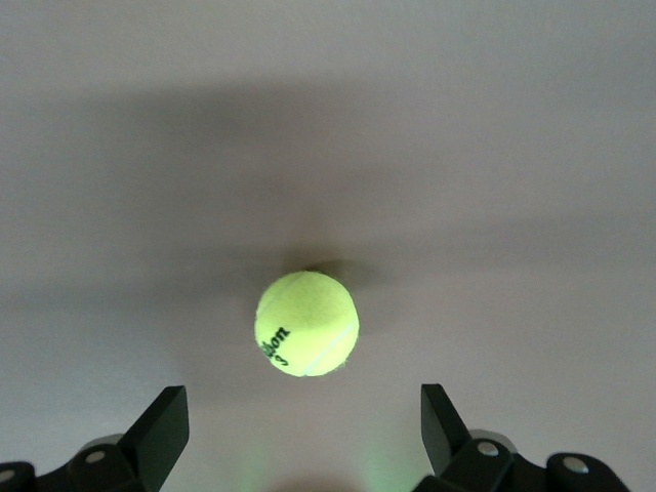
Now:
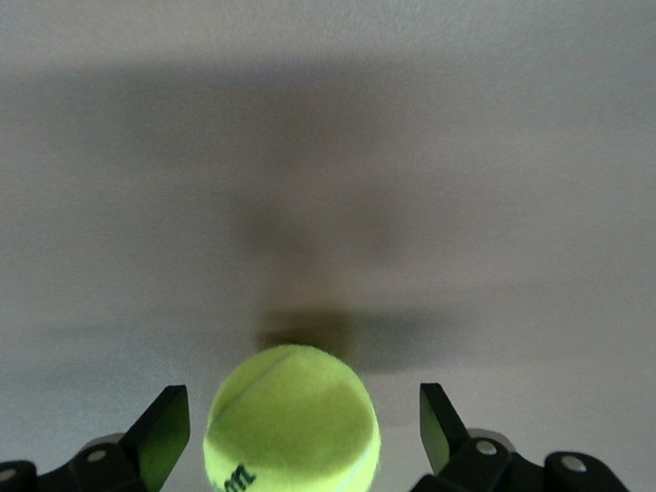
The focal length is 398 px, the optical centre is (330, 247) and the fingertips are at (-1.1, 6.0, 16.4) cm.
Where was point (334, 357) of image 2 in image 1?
[333, 277]
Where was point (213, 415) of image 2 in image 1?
[263, 305]
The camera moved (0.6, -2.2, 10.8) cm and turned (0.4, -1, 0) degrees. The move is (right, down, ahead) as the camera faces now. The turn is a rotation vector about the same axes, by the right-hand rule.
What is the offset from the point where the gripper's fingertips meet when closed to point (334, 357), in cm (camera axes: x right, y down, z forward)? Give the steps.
Match in image 1: (333, 277)
Lens distortion: small
Without the rotation = (333, 277) rotated by (-0.4, 1, 0) degrees = (340, 280)
Shift in y = 280 − 357 = -77 px
Pixels from centre = 280 − 247 = 33 px
Depth = (focal length × move down − pixels from centre × move ahead) ÷ shift = (398 × (-2.2) − 33 × 10.8) ÷ (-77) = (-875.6 − 356.4) ÷ (-77) = -1232 ÷ (-77) = 16.0 cm
Right of the camera = (x − centre x) × depth ÷ focal length = (334 − 330) × 16.0 ÷ 398 = 0.2 cm
Down from the camera = (y − centre y) × depth ÷ focal length = (357 − 247) × 16.0 ÷ 398 = 4.4 cm
Offset = (right, down, depth) − fingertips = (0.2, 4.4, 16.0) − (-1.1, 6.0, 16.4) = (1.3, -1.6, -0.4) cm
Would closing now pinch that exact spot? maybe
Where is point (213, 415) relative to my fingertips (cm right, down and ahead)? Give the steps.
Match in image 1: (263, 305)
Lens distortion: small
Without the rotation = (263, 305) rotated by (-0.4, 1, 0) degrees = (270, 308)
Shift in y = 308 − 415 = -107 px
Pixels from centre = 308 − 247 = 61 px
Depth = (focal length × move down − pixels from centre × move ahead) ÷ shift = (398 × (-2.2) − 61 × 10.8) ÷ (-107) = (-875.6 − 658.8) ÷ (-107) = -1534.4 ÷ (-107) = 14.3 cm
Right of the camera = (x − centre x) × depth ÷ focal length = (213 − 330) × 14.3 ÷ 398 = -4.2 cm
Down from the camera = (y − centre y) × depth ÷ focal length = (415 − 247) × 14.3 ÷ 398 = 6.0 cm
Offset = (right, down, depth) − fingertips = (-4.2, 6.0, 14.3) − (-1.1, 6.0, 16.4) = (-3.1, 0.0, -2.1) cm
Would closing now pinch that exact spot? maybe
